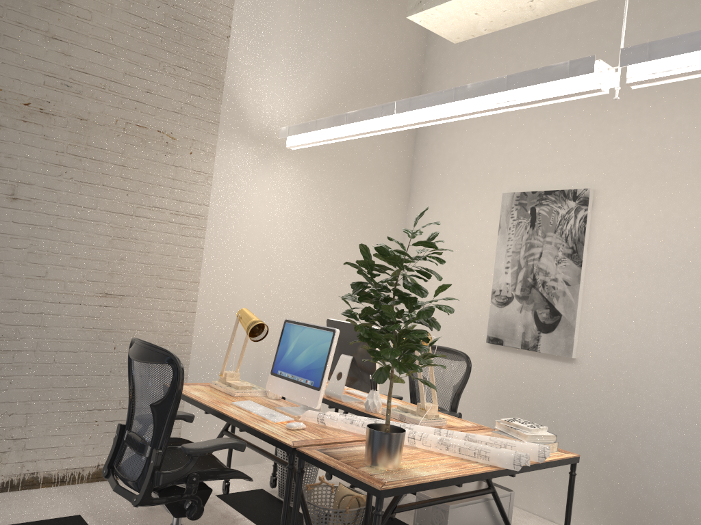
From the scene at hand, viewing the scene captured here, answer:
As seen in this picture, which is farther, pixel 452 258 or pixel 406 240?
pixel 406 240

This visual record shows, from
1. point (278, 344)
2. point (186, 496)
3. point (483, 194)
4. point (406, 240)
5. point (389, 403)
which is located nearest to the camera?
point (389, 403)

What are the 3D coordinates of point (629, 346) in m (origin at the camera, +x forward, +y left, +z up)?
(3.93, -1.81, -0.48)

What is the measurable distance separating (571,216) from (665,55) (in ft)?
6.82

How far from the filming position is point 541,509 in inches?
168

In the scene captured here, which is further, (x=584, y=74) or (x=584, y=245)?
(x=584, y=245)

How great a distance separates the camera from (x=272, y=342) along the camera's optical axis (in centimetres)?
475

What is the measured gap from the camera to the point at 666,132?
3.89 m

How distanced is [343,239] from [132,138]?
75.2 inches

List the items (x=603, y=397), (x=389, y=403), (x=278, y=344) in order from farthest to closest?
(x=603, y=397) > (x=278, y=344) > (x=389, y=403)

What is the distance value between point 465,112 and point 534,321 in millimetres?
1925

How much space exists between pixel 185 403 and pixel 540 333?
8.49 feet

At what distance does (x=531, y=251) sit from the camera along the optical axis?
451 cm

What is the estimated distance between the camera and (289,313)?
4.84m

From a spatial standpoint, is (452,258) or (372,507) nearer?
(372,507)

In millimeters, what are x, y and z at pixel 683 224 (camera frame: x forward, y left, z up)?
(3755, -2060, 293)

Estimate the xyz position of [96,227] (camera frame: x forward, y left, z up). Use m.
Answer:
(3.86, 1.61, 0.28)

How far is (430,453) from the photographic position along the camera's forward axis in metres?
2.73

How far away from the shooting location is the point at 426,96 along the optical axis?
3225mm

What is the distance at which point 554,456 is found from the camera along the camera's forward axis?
9.69 ft

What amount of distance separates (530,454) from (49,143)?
3.21 meters

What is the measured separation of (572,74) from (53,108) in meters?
2.94

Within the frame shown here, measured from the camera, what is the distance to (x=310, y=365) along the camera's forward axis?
3184mm
